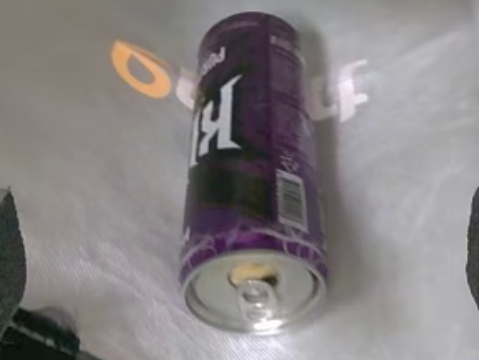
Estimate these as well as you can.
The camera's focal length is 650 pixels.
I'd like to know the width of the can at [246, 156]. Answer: My estimate is 5.4 cm.
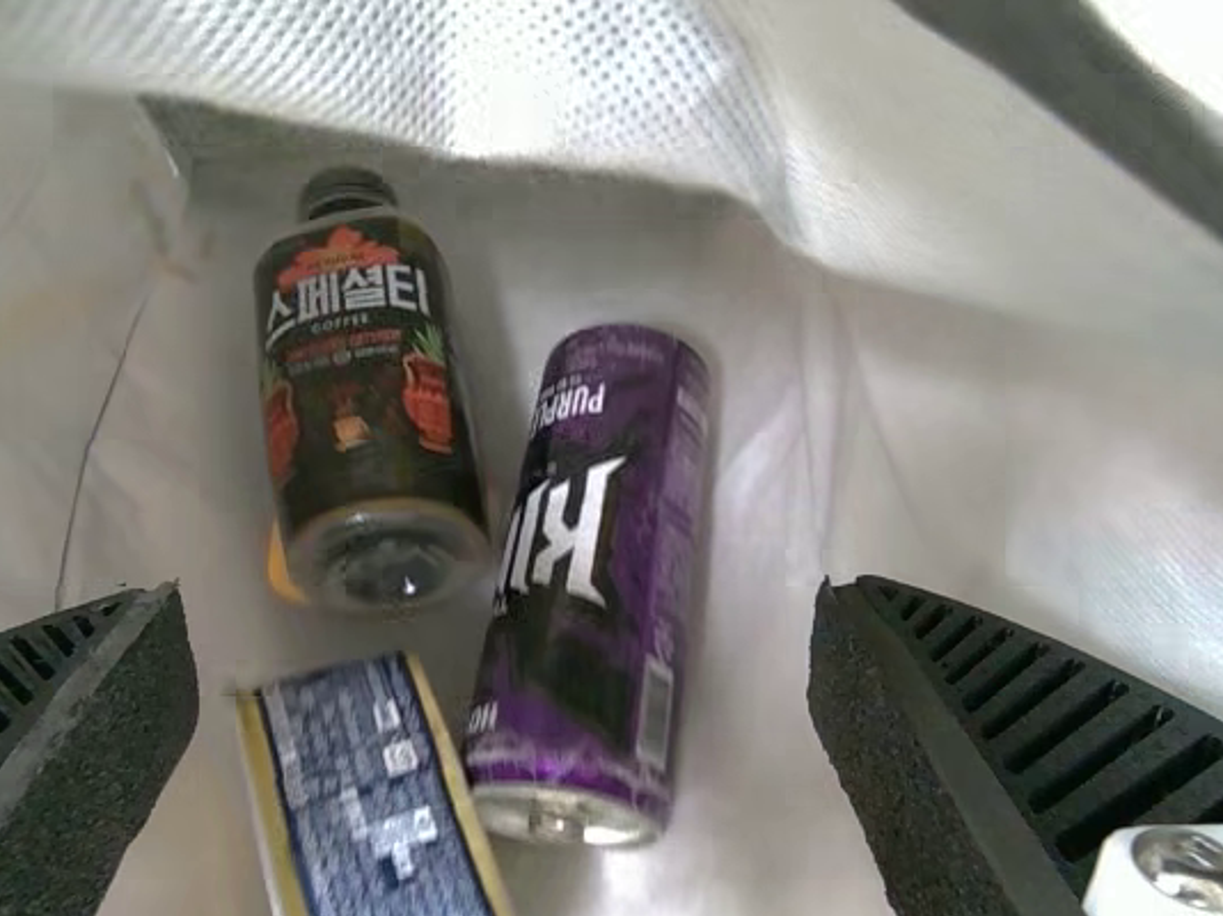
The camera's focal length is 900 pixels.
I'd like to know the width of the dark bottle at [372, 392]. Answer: My estimate is 5.9 cm.
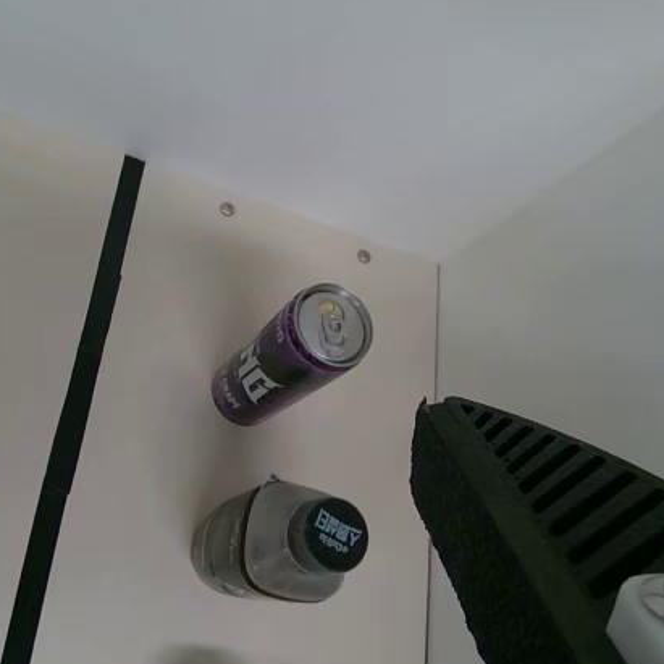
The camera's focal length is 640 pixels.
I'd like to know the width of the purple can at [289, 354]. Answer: My estimate is 5.3 cm.
